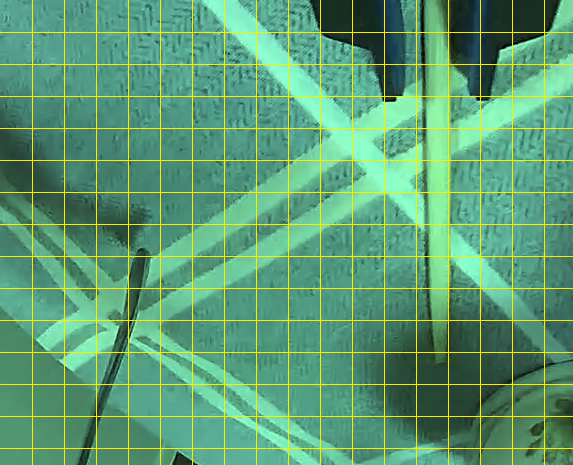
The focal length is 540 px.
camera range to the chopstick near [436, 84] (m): 0.124
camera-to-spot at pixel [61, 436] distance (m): 0.286
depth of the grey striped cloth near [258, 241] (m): 0.167
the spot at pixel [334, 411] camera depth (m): 0.208
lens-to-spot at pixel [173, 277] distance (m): 0.187
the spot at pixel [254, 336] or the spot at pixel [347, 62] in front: spot at pixel [347, 62]
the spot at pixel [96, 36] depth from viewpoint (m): 0.143
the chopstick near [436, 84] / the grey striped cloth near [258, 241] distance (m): 0.073
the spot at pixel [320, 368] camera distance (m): 0.195
